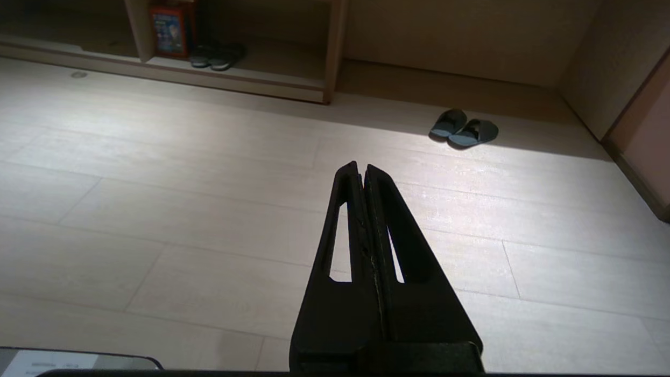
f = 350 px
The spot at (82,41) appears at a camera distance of 158 cm.
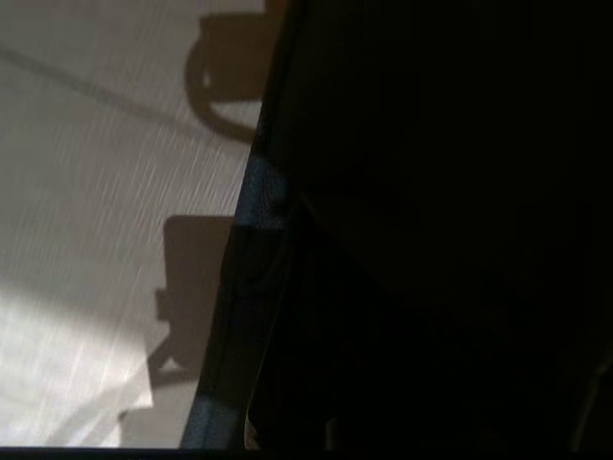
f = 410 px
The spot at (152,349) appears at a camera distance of 13 cm.
